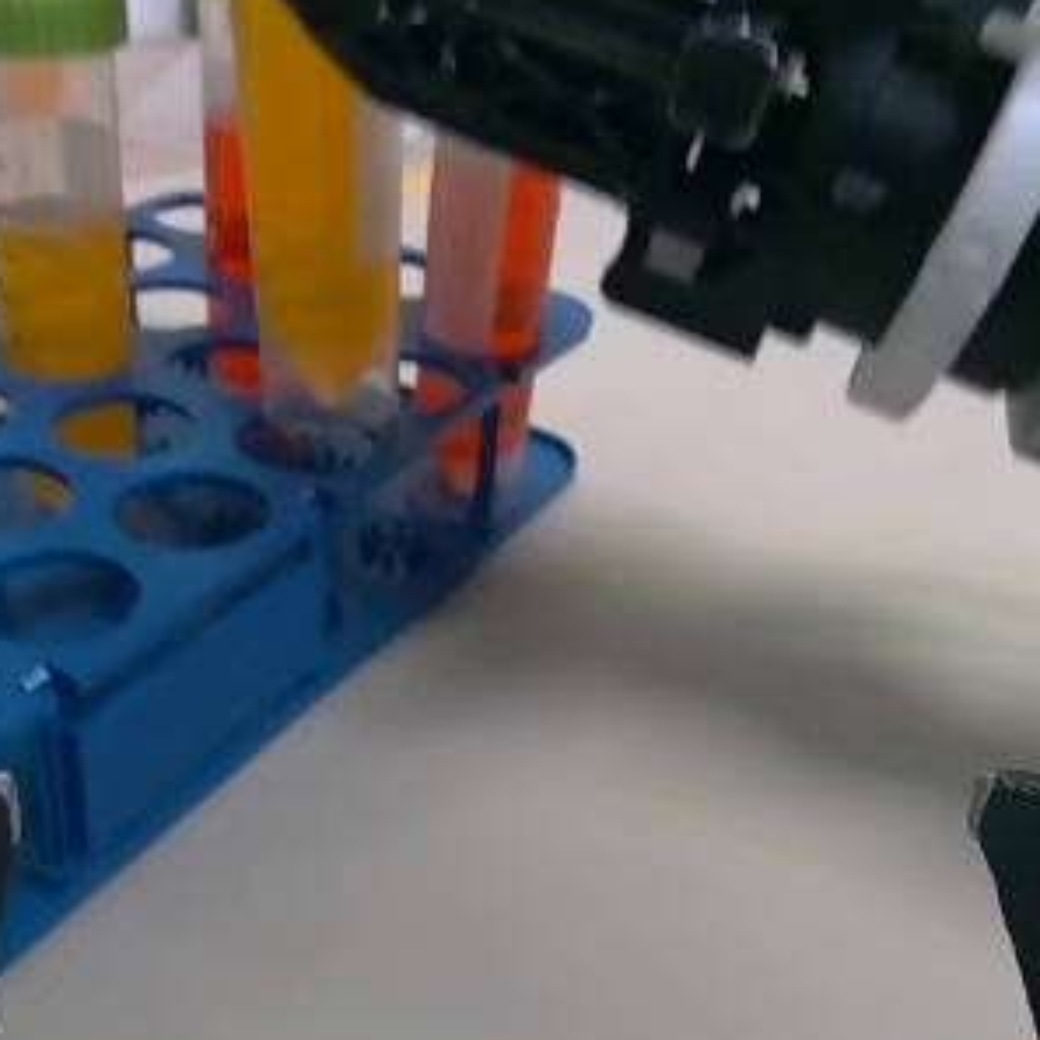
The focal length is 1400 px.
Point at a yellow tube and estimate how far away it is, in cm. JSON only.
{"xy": [299, 159], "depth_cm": 23.0}
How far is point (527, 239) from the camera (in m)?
0.30
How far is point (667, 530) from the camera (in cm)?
33.8
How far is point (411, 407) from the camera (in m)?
0.29
